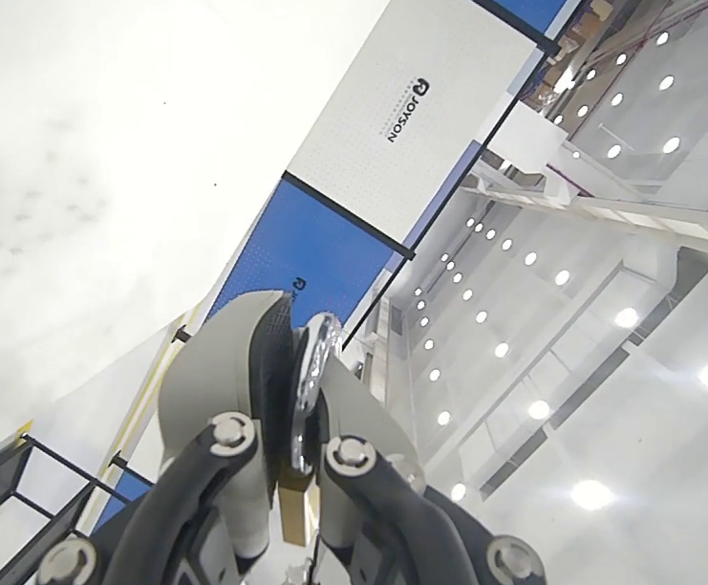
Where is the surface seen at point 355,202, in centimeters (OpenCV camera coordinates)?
(0.8, -60.2, 316.7)

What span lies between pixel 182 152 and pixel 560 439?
9.740 m

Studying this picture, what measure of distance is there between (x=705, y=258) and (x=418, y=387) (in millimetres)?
6197

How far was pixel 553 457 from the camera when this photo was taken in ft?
28.059

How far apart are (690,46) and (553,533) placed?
10318 millimetres

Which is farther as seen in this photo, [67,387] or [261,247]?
[261,247]

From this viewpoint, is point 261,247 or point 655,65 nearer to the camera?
point 261,247

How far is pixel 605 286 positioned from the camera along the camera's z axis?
31.891 feet

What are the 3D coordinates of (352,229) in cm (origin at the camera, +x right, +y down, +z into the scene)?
(-1.7, -42.4, 320.6)

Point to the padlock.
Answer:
(295, 504)

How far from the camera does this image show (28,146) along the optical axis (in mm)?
158

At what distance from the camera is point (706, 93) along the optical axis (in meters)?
9.418

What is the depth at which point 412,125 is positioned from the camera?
2988 mm

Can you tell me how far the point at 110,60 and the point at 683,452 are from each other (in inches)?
347.78

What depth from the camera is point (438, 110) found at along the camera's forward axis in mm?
2946

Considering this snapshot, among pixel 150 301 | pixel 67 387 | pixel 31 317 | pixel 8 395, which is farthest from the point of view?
pixel 150 301

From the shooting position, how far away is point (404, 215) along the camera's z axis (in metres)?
3.149

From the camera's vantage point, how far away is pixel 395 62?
291.3 centimetres
